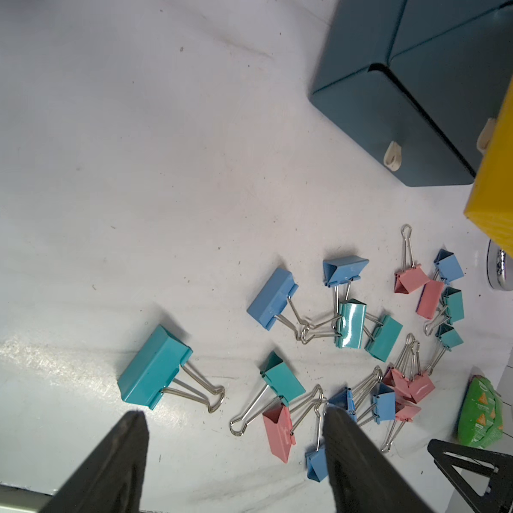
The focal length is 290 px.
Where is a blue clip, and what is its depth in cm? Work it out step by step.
Location: (268, 305)
Opposite edges: (257, 321), (291, 273)
Size in pixels = sqrt((291 - 257)^2 + (321 - 273)^2) = 59 px
Real size ≈ 5.2 cm
Depth = focal length * real size / size in pixels = 290 * 5.2 / 59 = 25.6 cm
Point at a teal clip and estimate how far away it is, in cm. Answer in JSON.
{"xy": [279, 378], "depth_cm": 28.8}
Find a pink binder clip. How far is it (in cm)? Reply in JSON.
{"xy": [411, 278], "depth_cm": 38.2}
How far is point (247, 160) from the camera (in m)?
0.247
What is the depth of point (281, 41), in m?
0.246
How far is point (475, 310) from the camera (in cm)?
52.5
